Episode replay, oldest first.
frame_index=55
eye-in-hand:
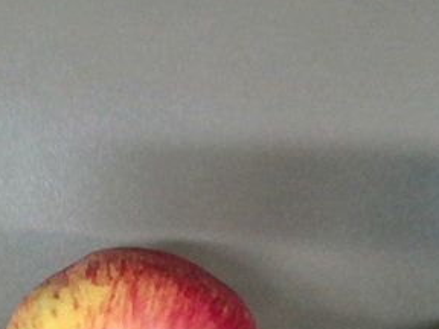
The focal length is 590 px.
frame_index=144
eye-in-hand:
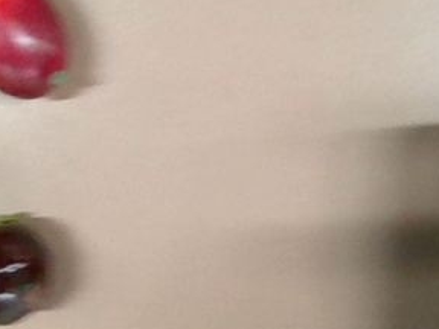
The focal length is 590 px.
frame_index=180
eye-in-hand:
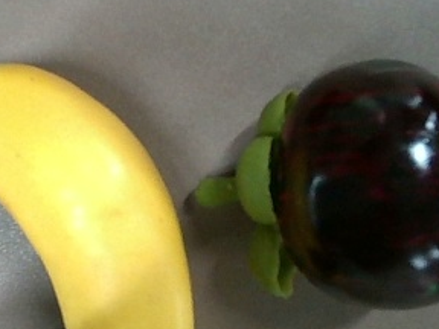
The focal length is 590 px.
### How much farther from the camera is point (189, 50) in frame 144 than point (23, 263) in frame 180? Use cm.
18.4 cm

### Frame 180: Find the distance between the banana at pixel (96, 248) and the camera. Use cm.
approximately 13.4 cm

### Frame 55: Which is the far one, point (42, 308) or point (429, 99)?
point (429, 99)

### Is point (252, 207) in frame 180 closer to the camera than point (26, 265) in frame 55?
yes

